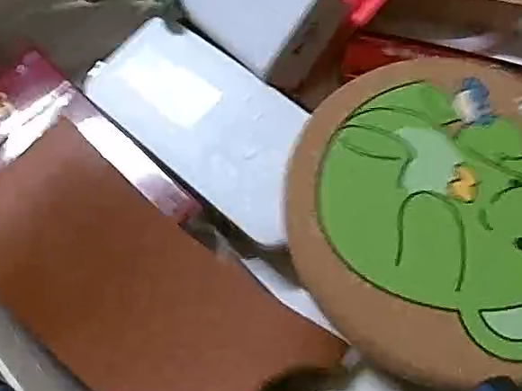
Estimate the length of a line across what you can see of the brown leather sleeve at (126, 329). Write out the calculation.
Real size: about 4.5 cm
Edges: (83, 384), (199, 240)
Apparent size = sqrt((199 - 83)^2 + (384 - 240)^2) = 185 px
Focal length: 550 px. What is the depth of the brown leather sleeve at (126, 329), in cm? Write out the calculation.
Distance from the camera = focal length * real size / apparent size = 550 * 4.5 / 185 = 13.4 cm
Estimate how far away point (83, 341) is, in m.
0.126
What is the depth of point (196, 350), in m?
0.126
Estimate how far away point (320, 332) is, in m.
0.127
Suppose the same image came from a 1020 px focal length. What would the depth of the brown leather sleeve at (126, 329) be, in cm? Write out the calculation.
Distance from the camera = focal length * real size / apparent size = 1020 * 4.5 / 185 = 24.8 cm
